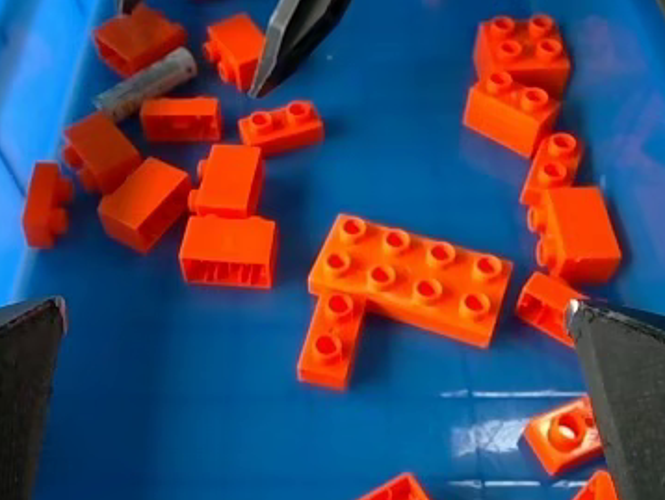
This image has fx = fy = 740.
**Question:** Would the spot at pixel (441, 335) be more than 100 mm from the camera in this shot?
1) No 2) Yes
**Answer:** 2) Yes

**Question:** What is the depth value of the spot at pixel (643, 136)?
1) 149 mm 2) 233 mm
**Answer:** 2) 233 mm

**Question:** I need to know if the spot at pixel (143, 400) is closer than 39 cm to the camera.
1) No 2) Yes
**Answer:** 2) Yes

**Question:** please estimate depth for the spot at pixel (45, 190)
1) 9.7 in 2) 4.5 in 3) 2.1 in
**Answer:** 1) 9.7 in

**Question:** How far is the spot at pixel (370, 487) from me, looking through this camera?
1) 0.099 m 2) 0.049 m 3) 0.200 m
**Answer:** 3) 0.200 m

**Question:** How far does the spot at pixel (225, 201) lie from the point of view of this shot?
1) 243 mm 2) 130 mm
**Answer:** 1) 243 mm

